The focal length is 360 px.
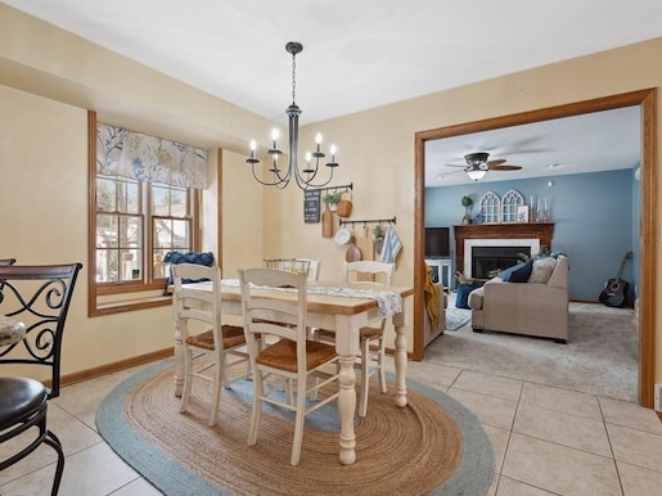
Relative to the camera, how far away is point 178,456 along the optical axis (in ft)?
5.91

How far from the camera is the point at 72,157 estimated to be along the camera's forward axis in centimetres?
271

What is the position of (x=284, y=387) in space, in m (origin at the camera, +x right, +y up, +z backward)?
(-0.33, -0.99, -2.58)

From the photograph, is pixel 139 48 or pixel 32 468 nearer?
pixel 32 468

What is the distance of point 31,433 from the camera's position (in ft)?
6.63

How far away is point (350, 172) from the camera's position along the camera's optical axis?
376cm

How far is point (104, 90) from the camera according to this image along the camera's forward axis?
2553 millimetres

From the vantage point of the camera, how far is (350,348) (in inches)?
69.6

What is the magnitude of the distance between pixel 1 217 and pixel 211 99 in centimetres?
190

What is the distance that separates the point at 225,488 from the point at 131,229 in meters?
2.79

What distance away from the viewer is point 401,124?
3453mm

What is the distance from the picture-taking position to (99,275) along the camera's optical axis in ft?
10.8

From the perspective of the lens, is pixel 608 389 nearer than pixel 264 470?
No

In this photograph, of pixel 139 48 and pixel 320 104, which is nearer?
pixel 139 48

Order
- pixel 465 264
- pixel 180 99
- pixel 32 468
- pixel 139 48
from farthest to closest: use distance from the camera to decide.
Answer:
pixel 465 264 > pixel 180 99 > pixel 139 48 > pixel 32 468

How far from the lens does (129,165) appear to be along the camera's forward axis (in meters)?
3.30

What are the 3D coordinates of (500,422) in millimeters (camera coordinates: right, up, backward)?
(1022, -1050, -2227)

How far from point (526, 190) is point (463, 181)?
1.20 meters

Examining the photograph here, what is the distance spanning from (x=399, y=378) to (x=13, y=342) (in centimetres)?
211

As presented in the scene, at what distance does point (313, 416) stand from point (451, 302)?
17.3ft

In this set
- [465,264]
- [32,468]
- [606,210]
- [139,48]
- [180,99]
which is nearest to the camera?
[32,468]

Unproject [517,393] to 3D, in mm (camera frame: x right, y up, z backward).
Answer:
(1338, -1047, -2652)

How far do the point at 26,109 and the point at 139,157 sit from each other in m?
0.97
